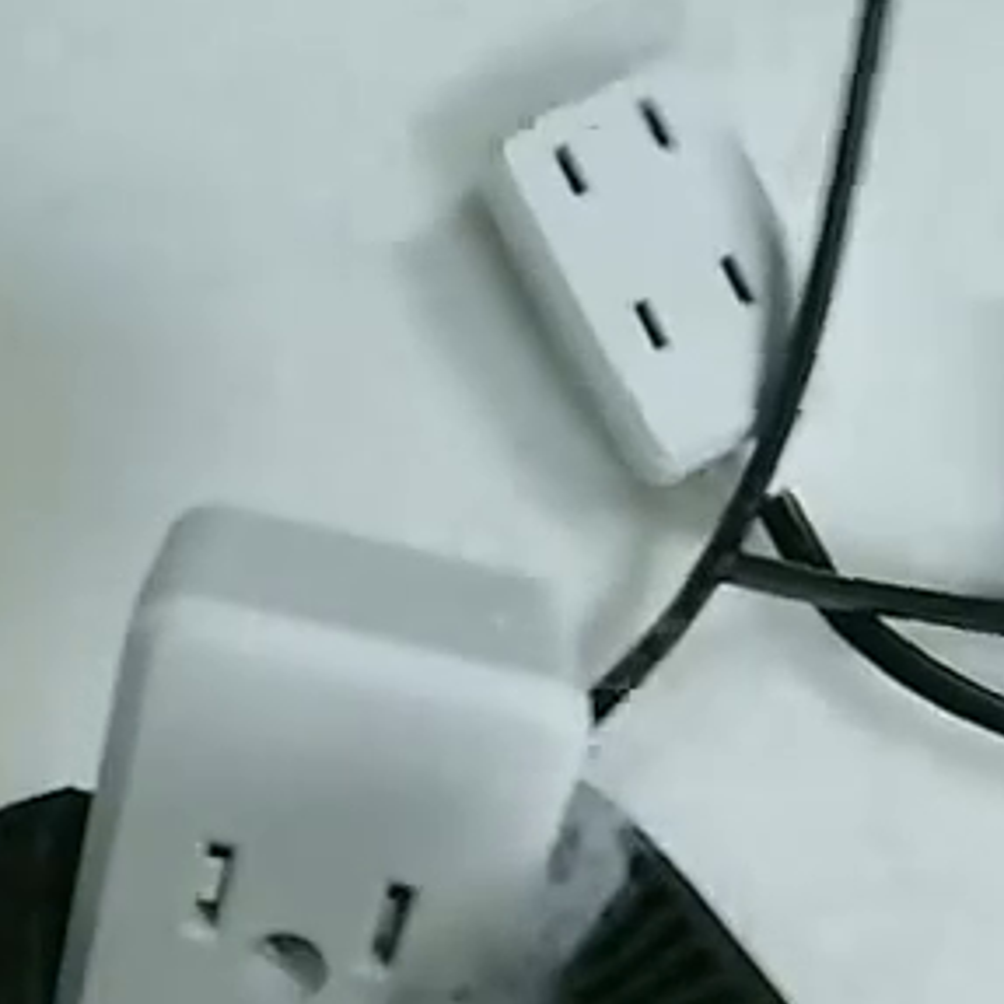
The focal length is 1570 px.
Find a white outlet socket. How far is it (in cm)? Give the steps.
Location: (278, 743)
Edges: (83, 859), (556, 954)
Span in pixels = sqrt((556 - 83)^2 + (954 - 859)^2) = 482 px
Actual span ≈ 3.5 cm
Depth = focal length * actual span / span in pixels = 1570 * 3.5 / 482 = 11.4 cm
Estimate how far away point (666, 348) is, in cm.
20.0
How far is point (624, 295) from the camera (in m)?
0.200
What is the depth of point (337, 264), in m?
0.226
